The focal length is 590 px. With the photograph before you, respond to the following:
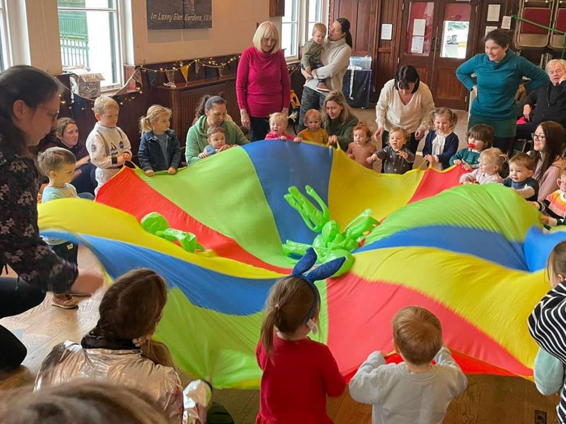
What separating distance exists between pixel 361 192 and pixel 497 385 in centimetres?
149

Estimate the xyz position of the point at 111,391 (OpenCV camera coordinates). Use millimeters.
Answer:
(-179, 187, 622)

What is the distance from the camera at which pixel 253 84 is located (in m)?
4.62

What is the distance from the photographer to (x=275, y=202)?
3368 mm

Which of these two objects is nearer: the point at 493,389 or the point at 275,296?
the point at 275,296

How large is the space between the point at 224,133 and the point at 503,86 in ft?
6.62

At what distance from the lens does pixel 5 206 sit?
154 centimetres

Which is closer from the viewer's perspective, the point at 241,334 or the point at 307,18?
the point at 241,334

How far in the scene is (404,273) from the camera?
2.35 meters

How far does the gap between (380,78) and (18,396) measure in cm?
981

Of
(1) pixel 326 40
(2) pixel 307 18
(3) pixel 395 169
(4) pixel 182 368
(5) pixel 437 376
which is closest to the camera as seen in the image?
(5) pixel 437 376

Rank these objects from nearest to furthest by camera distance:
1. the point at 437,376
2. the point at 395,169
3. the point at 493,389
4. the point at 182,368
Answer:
the point at 437,376
the point at 182,368
the point at 493,389
the point at 395,169

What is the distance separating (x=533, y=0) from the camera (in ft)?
27.1

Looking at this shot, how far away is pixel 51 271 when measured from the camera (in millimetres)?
1610

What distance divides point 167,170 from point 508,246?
221 centimetres

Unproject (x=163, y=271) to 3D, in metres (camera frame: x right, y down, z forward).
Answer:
(-0.46, 0.23, 2.31)

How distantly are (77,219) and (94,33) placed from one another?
10.8ft

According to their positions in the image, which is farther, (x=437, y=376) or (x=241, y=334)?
(x=241, y=334)

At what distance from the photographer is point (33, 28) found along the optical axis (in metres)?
4.23

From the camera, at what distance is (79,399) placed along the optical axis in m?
0.60

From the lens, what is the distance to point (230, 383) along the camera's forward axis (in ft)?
6.75

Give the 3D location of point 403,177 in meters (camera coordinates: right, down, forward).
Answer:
(0.76, -0.22, 3.67)

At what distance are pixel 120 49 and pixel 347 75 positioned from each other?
199 inches
